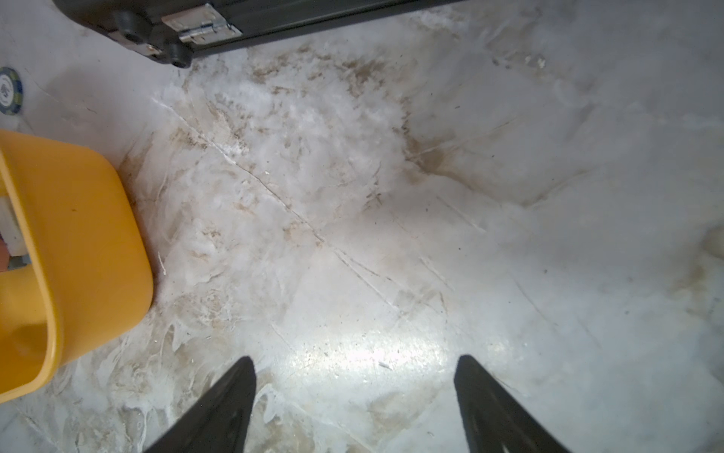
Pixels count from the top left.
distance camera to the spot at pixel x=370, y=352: 6.3 in
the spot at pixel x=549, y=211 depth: 4.9 in
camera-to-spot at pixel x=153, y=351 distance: 8.5 in
